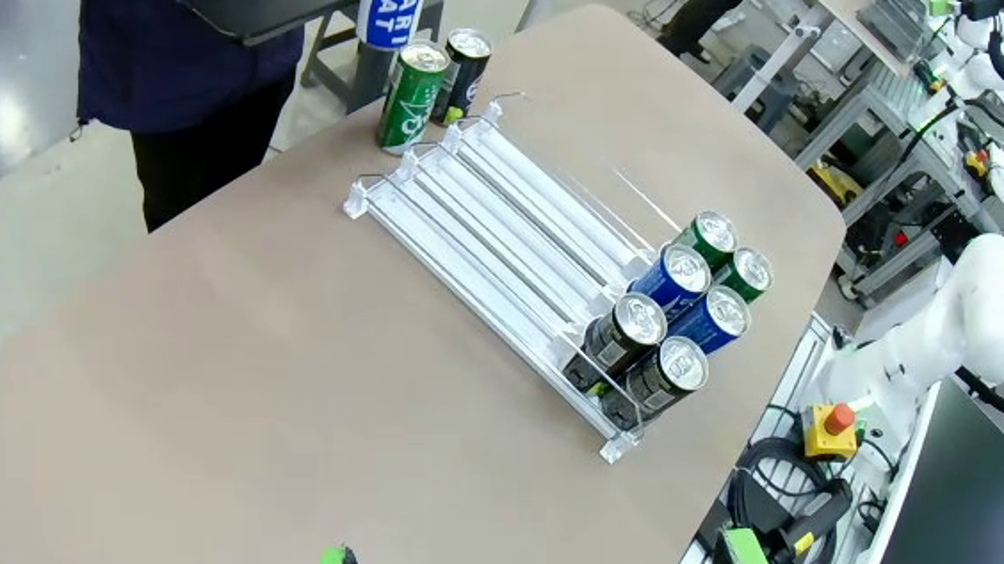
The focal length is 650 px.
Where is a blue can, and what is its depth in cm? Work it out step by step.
Pixel: (716, 319)
Edge pixels: (694, 305), (730, 342)
Apparent span = √((730 - 694)² + (342 - 305)²) = 52 px
Real span ≈ 4.8 cm
Distance = focal length × real span / apparent span = 650 × 4.8 / 52 = 60.0 cm
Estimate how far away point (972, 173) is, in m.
1.800
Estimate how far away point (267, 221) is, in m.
0.612
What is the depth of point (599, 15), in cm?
98.2
